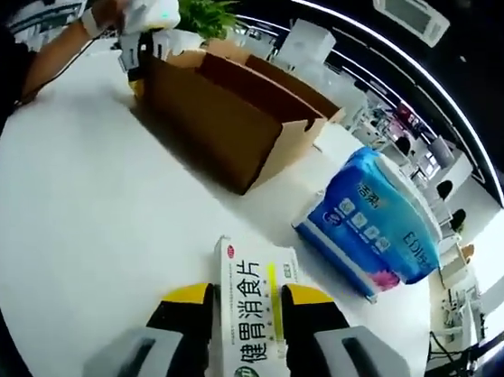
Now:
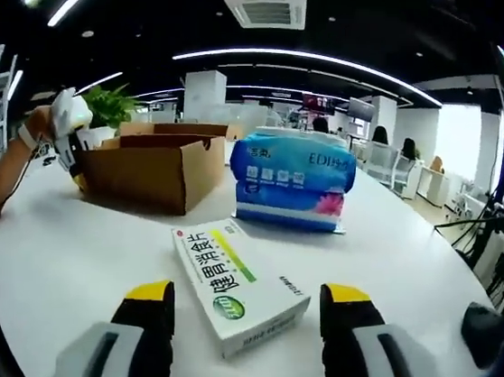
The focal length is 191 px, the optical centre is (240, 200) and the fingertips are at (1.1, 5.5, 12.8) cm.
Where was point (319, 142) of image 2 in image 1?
[425, 226]
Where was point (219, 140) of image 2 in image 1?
[321, 121]
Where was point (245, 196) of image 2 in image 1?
[321, 220]
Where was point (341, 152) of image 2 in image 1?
[433, 253]
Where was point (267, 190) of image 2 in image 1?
[346, 232]
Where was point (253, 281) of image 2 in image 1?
[282, 358]
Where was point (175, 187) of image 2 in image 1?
[250, 164]
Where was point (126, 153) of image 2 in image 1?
[204, 87]
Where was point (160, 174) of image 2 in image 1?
[238, 137]
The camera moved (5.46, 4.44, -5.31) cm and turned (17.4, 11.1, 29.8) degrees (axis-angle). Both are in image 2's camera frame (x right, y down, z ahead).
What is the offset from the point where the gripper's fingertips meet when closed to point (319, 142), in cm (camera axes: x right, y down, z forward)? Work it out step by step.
In image 1: (425, 226)
Lens distortion: too large to triangulate
Depth by eye ≈ 19.2 cm
Right of the camera ≈ 8.7 cm
Down from the camera ≈ -6.5 cm
Offset = (right, down, depth) - fingertips = (8.7, -6.5, 19.2) - (1.1, 5.5, 12.8) = (7.6, -12.0, 6.4) cm
Would the fingertips close on that exact spot? no
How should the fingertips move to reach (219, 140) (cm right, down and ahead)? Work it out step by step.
In image 1: (321, 121)
Lens distortion: too large to triangulate
Depth by eye ≈ 33.2 cm
Right of the camera ≈ -3.9 cm
Down from the camera ≈ -10.9 cm
Offset = (right, down, depth) - fingertips = (-3.9, -10.9, 33.2) - (1.1, 5.5, 12.8) = (-5.0, -16.4, 20.4) cm
Would the fingertips close on that exact spot? no
